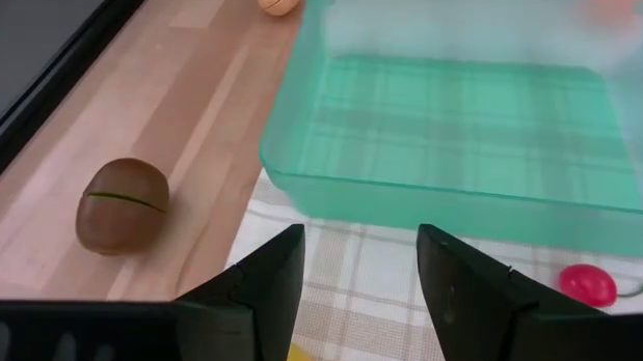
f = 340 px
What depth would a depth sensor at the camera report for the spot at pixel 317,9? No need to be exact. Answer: Around 26 cm.
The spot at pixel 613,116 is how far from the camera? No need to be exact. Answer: Around 26 cm.
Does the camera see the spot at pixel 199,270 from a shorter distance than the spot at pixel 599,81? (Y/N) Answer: Y.
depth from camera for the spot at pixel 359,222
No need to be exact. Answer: Around 23 cm.
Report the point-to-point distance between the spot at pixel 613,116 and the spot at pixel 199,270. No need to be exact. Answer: Around 33 cm.
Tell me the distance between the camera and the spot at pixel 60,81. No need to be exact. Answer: Around 32 cm.
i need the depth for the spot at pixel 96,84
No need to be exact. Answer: Around 33 cm.
